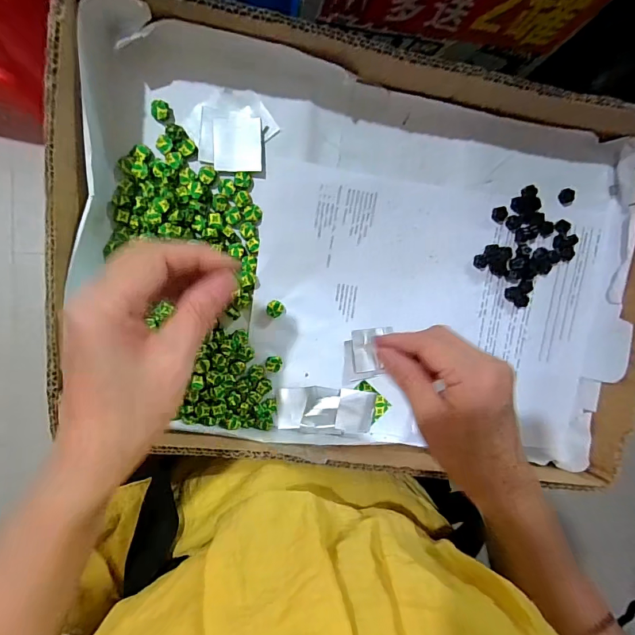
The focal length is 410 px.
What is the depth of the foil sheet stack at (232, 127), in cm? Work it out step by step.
Opposite edges: (185, 128), (279, 128)
True size ≈ 6.6 cm
Apparent size = 279 - 185 = 94 px
Depth = focal length · true size / apparent size = 410 · 6.6 / 94 = 28.8 cm
